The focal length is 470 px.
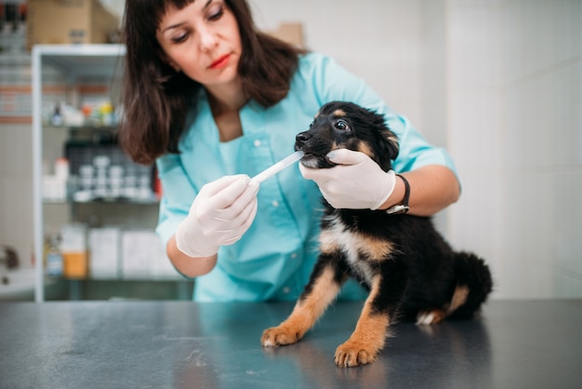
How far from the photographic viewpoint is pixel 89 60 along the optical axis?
3.12 meters

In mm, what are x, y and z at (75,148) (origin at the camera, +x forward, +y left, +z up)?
(3205, 1474, 315)

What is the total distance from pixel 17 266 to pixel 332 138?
312 centimetres

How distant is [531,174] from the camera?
1943 millimetres

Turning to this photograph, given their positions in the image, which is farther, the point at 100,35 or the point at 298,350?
the point at 100,35

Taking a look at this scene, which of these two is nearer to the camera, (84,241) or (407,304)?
(407,304)

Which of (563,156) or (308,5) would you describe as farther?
(308,5)

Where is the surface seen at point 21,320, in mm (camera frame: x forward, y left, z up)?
(1310, 753, -352)

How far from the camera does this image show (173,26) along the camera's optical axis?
1293 mm

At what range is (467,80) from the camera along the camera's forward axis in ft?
8.26

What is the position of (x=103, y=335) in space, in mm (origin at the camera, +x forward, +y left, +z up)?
(1166, 467, -351)

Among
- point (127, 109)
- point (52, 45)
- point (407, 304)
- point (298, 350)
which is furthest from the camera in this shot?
point (52, 45)

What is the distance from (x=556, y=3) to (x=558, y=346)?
1263 mm

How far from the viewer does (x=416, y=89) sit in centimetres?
323

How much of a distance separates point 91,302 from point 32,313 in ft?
0.57

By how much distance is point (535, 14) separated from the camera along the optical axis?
191 cm

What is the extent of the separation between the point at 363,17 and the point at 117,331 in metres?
2.75

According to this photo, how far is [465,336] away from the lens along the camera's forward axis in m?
1.13

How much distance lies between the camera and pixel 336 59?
326cm

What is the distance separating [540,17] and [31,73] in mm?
3255

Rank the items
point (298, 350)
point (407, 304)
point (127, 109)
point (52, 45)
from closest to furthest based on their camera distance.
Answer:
1. point (298, 350)
2. point (407, 304)
3. point (127, 109)
4. point (52, 45)

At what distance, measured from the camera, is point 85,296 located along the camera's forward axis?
132 inches

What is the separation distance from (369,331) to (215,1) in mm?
961
